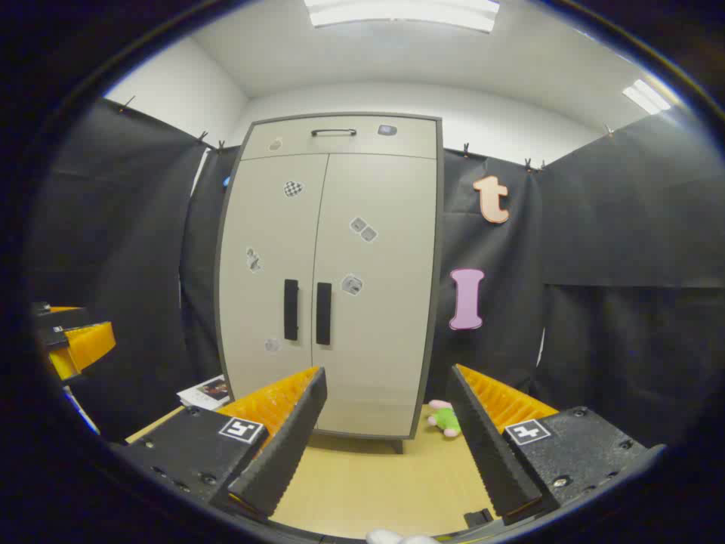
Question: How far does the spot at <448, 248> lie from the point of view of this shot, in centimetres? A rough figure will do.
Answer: Roughly 104cm

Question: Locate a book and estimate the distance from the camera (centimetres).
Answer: <208, 391>, 64cm

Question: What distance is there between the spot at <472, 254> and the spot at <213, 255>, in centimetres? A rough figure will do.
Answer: Roughly 123cm

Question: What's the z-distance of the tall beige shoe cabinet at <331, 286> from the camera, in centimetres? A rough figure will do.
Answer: Roughly 52cm

